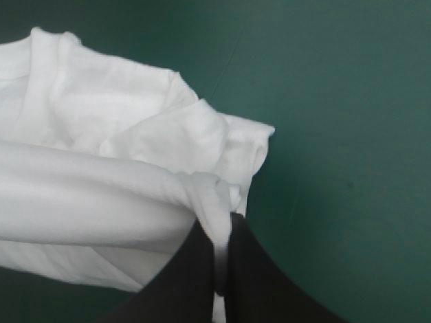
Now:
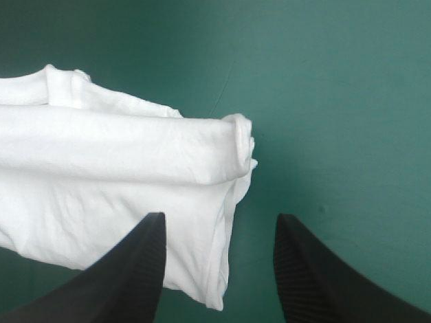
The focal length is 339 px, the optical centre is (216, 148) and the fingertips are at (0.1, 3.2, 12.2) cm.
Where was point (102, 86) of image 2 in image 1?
[94, 49]
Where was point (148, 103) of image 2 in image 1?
[147, 67]
